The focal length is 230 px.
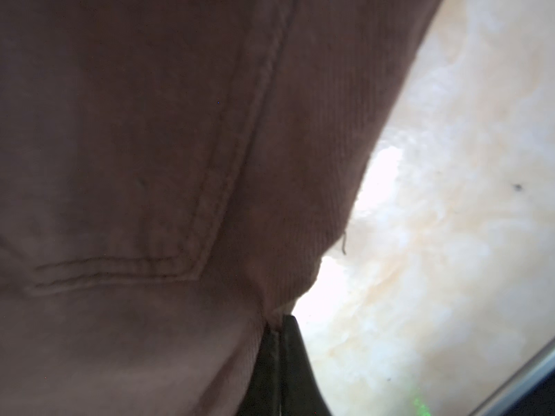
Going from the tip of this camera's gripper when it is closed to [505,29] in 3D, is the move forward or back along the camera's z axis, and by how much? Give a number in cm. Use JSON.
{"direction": "back", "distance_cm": 1.9}

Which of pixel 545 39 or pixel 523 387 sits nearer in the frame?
pixel 545 39

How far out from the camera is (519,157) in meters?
0.089

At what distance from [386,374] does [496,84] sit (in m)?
0.131

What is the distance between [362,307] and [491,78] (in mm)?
99

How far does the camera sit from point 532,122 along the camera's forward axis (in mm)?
85

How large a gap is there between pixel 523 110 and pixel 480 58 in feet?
0.081

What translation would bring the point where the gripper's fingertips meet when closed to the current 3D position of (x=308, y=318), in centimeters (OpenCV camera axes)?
(1.5, 0.1, 2.0)

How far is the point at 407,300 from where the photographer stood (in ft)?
0.361

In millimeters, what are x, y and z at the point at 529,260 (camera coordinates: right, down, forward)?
(109, 21, 101)

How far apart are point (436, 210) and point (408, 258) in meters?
0.022

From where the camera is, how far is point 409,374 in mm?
123

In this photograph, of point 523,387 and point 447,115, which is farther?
point 523,387

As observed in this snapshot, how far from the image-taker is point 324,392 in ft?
0.426

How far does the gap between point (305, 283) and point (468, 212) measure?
7.3 centimetres

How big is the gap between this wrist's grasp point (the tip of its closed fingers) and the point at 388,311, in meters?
0.055

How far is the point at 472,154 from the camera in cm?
9.0

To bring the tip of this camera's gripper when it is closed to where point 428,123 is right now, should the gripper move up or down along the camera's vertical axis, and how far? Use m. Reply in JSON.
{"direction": "up", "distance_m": 0.079}

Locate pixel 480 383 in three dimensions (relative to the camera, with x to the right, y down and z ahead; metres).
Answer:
(0.108, 0.087, 0.124)

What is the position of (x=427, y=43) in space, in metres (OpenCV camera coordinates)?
(0.051, -0.053, 0.079)

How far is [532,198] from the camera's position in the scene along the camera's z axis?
9.3 cm

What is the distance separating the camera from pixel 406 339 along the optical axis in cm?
11.7

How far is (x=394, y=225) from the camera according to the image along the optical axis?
3.92 inches

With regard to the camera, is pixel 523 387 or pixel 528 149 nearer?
pixel 528 149
